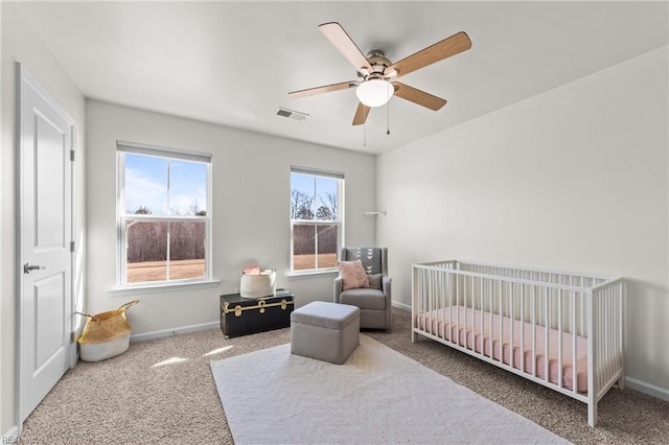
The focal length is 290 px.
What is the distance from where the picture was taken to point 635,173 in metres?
2.08

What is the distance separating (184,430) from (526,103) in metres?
3.60

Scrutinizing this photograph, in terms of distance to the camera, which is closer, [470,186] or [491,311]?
[491,311]

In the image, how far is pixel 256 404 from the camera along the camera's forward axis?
185 centimetres

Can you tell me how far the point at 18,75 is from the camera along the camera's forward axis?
163cm

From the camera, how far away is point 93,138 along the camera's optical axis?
9.00 ft

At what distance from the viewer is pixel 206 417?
1.74 meters

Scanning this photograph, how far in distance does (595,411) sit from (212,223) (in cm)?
347

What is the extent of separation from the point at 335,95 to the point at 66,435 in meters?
2.91

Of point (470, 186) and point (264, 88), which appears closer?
point (264, 88)

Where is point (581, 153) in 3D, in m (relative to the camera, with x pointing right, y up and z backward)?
(1.99, 0.56, -2.35)

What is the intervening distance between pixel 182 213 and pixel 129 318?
115 cm

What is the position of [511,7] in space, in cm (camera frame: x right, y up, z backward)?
(97, 118, -160)

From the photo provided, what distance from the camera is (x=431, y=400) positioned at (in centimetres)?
189

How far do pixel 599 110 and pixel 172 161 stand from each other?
12.8 ft

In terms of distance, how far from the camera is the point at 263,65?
2.16 m

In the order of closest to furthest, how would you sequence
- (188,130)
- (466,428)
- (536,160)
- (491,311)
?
(466,428)
(491,311)
(536,160)
(188,130)

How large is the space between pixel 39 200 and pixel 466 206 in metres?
3.65

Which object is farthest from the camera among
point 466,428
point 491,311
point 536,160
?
point 536,160

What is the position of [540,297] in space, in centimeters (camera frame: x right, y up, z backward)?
(180, -65, -255)

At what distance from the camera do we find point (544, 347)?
6.59 feet

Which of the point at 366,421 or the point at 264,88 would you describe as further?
the point at 264,88

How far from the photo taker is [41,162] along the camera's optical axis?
1879 millimetres
